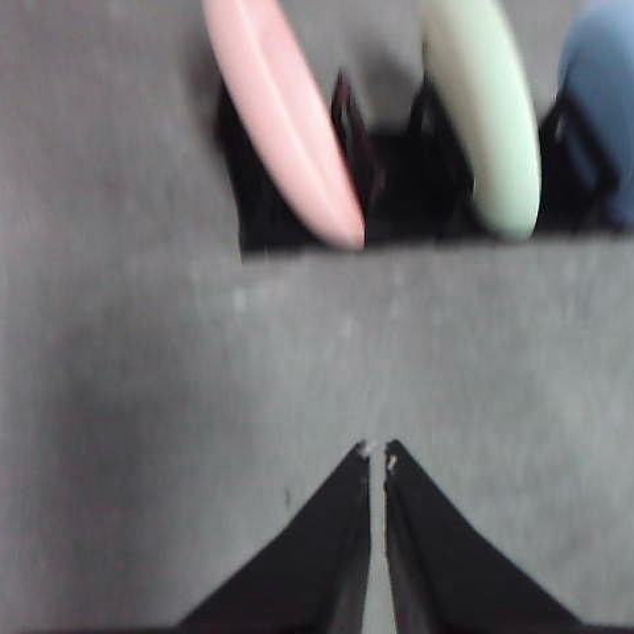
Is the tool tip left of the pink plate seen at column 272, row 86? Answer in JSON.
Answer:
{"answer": false}
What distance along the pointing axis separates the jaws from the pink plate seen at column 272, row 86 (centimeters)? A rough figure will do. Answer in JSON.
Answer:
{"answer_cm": 20}
